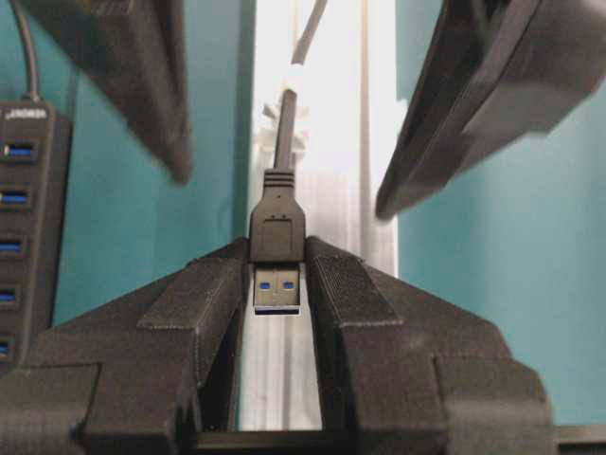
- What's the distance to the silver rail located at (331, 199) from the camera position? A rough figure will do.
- ~247 mm
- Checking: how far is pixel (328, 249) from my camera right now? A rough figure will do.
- ~151 mm
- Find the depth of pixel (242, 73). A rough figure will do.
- ~281 mm
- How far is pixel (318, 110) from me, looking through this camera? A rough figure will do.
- ~255 mm
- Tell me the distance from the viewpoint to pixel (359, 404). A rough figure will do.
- ~78 mm
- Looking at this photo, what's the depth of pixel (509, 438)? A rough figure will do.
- ~71 mm
